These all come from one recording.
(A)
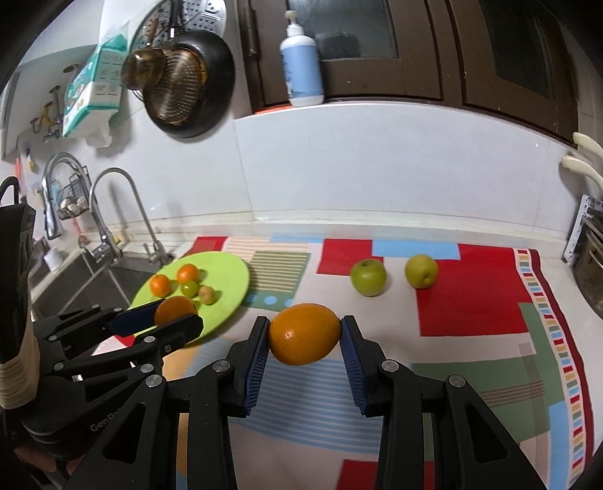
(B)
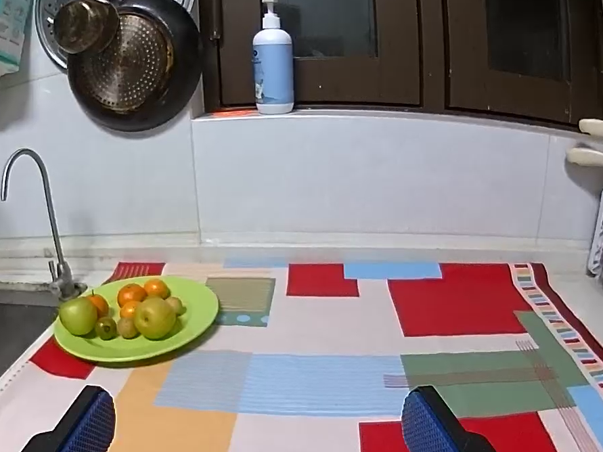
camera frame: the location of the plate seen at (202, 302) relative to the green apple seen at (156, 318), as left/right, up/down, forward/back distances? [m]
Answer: 0.044 metres to the right, 0.013 metres up, 0.078 metres forward
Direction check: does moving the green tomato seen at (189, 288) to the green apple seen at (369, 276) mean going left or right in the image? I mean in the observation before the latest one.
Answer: Right
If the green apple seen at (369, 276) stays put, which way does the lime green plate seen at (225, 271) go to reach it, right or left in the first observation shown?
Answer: Right
